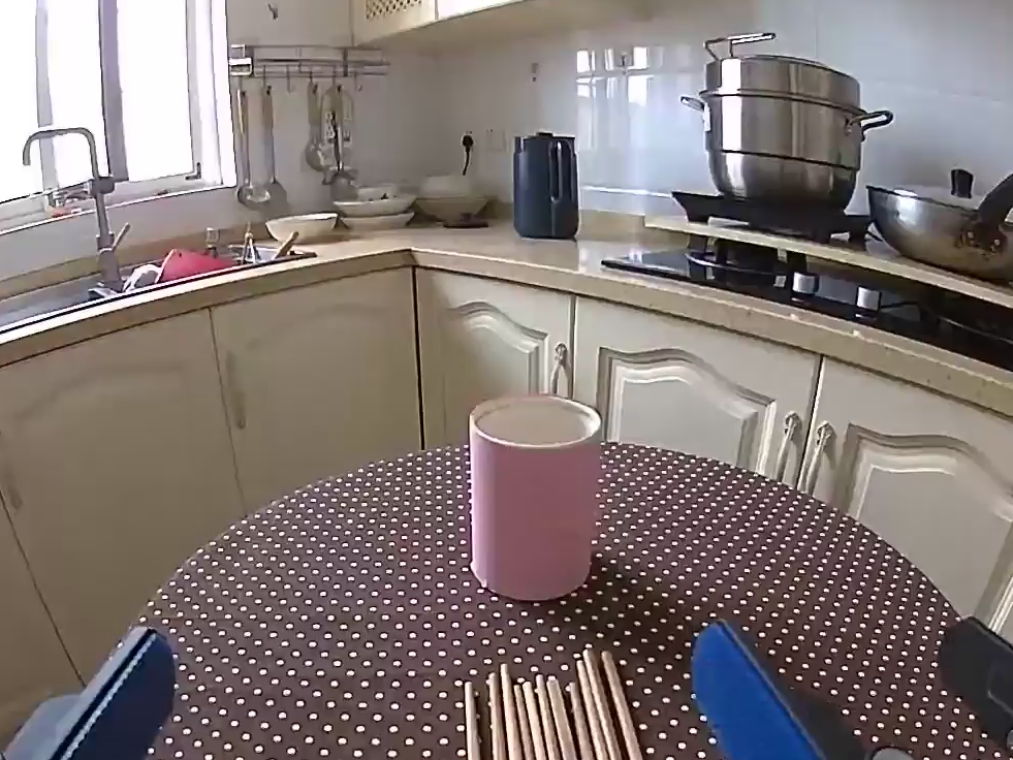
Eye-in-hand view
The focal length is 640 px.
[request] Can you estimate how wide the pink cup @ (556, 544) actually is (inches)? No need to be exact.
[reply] 3 inches
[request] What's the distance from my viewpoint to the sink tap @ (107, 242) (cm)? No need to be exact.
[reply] 123 centimetres
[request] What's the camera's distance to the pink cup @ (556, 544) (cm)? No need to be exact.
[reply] 39 centimetres
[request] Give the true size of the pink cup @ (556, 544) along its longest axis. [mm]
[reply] 136 millimetres
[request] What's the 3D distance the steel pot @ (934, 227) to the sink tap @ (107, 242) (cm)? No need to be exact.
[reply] 154 centimetres
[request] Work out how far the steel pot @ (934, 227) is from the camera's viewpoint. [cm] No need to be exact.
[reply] 63 centimetres
